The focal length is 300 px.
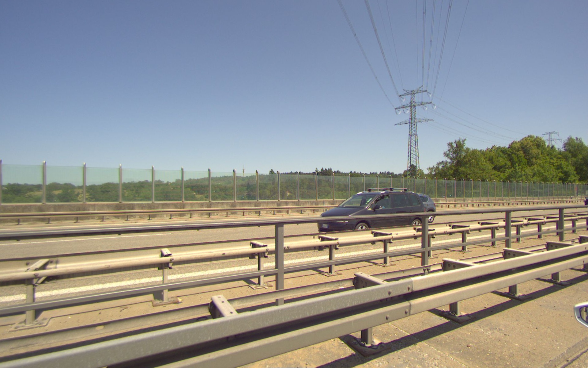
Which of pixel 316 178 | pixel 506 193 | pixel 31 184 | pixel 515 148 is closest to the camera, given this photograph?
pixel 31 184

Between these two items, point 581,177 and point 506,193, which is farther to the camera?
point 581,177

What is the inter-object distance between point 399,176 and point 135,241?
3040cm

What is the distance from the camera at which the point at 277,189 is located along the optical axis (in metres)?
26.4

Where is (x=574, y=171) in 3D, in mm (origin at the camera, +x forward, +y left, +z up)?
(68790, -63524, 3190)

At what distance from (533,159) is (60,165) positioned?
95.2 meters

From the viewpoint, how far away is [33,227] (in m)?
15.0

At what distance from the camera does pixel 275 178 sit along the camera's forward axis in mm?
26421

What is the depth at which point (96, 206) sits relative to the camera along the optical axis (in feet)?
64.1

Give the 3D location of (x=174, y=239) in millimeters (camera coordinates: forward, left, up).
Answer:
(10302, 4150, -1744)

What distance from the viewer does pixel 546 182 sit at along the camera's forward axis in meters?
54.5

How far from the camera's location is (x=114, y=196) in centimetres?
2029

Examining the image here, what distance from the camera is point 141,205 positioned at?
20864 millimetres

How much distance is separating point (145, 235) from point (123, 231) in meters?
1.60

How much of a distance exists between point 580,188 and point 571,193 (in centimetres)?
561

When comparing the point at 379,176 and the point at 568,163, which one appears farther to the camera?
the point at 568,163

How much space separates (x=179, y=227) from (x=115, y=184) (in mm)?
9277

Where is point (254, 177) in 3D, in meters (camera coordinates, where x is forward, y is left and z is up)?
(25.38, 3.50, 0.73)

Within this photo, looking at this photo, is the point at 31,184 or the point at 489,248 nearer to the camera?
the point at 489,248

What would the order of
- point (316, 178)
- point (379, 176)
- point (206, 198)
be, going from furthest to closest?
point (379, 176) → point (316, 178) → point (206, 198)

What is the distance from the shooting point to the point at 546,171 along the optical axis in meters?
62.2

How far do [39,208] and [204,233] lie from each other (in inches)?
523

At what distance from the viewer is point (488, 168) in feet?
257
